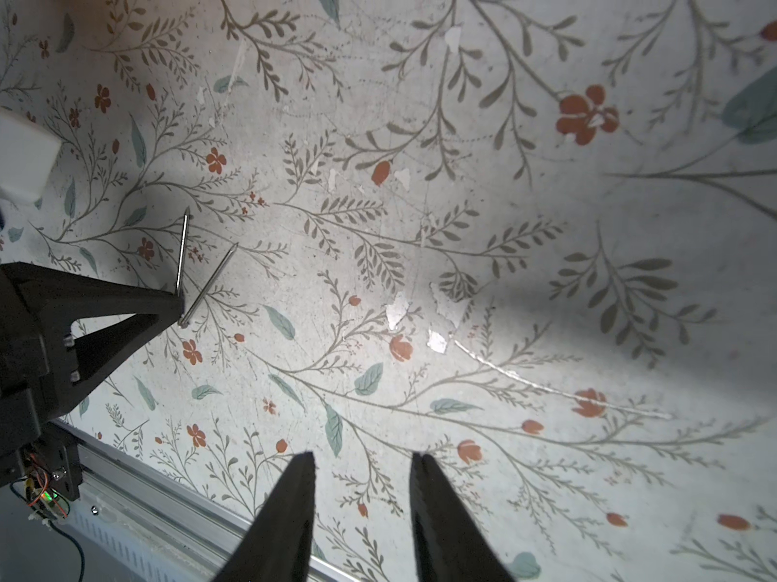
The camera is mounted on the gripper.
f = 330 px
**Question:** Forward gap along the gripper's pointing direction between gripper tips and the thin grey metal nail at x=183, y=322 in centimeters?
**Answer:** 12.9cm

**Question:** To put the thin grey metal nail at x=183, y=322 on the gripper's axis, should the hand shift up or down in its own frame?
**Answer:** down

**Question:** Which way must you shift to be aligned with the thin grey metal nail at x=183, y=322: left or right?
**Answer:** left

